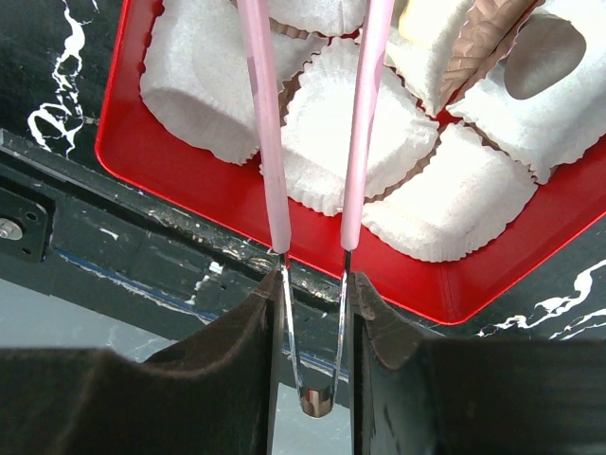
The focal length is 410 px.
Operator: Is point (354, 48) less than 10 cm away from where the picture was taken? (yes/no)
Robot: No
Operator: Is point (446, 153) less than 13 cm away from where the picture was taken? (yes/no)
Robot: No
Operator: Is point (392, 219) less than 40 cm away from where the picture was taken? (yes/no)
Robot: Yes
